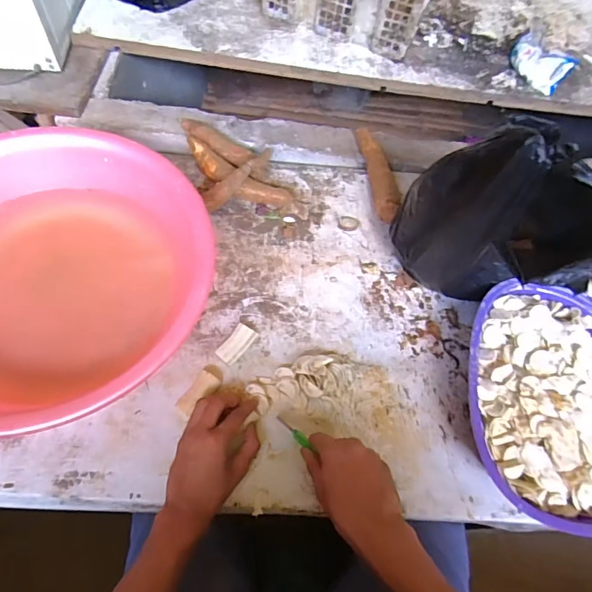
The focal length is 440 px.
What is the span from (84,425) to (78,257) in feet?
0.89

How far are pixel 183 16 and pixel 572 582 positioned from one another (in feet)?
5.51

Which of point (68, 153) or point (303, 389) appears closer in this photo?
point (303, 389)

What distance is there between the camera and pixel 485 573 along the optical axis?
1282 mm

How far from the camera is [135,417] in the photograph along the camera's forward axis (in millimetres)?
538

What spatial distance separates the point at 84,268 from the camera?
0.67 meters

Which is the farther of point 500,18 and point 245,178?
point 500,18

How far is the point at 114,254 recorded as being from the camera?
0.69 metres

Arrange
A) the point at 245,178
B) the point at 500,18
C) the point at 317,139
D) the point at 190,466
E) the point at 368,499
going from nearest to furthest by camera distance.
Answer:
the point at 368,499 → the point at 190,466 → the point at 245,178 → the point at 317,139 → the point at 500,18

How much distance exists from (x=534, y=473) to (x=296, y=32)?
34.01 inches

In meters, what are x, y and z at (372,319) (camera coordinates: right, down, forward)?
(0.112, 0.034, 0.647)

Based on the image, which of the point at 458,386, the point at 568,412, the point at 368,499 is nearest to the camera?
the point at 368,499

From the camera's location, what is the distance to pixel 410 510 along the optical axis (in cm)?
52.9

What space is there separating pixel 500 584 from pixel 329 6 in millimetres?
1523

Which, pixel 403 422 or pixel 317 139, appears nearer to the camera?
pixel 403 422

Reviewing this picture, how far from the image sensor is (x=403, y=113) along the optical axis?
5.418 ft

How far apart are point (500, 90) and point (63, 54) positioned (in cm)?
82.5

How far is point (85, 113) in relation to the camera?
76.9cm

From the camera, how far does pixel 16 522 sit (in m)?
1.10

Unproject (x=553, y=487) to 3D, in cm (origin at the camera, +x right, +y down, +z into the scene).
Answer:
(28.8, 21.4, 50.1)

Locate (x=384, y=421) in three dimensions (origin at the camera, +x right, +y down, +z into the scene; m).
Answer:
(0.114, 0.163, 0.572)

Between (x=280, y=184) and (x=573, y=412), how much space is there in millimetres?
529

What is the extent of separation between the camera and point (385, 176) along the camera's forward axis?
0.73 m
